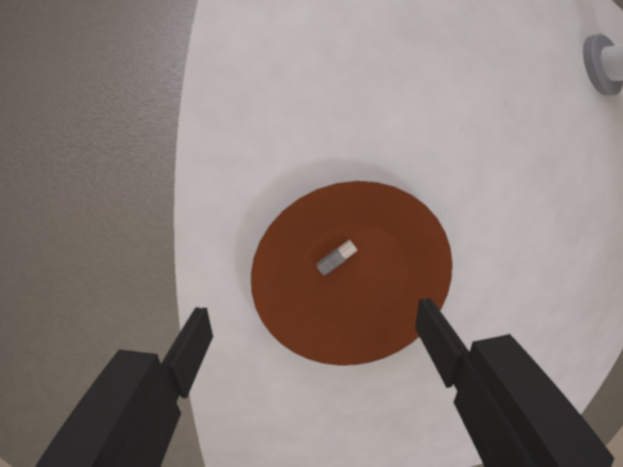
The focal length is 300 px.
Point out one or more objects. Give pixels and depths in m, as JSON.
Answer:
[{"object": "plate", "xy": [362, 285], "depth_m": 0.319}, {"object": "plug", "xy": [336, 257], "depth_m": 0.295}]

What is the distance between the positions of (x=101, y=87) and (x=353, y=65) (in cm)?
101.1

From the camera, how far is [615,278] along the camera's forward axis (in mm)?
344

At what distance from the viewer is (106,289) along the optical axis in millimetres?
1027

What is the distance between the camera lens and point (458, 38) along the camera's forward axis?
245 millimetres

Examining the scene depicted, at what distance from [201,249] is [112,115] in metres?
0.884

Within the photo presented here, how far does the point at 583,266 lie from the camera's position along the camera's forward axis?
331 millimetres

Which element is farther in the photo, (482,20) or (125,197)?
(125,197)

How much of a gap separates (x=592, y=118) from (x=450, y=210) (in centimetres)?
27.2

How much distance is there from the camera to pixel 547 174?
290 millimetres

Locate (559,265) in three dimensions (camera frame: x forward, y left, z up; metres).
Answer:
(0.328, -0.350, -0.045)

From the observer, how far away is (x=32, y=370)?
3.935 ft

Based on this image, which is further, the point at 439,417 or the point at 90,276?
the point at 90,276

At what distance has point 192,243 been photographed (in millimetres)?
305

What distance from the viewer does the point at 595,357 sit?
0.401 m

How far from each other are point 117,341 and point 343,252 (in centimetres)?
129.3

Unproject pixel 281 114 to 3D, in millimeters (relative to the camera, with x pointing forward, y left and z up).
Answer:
(269, 28, 112)

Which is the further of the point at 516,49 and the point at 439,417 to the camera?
the point at 439,417
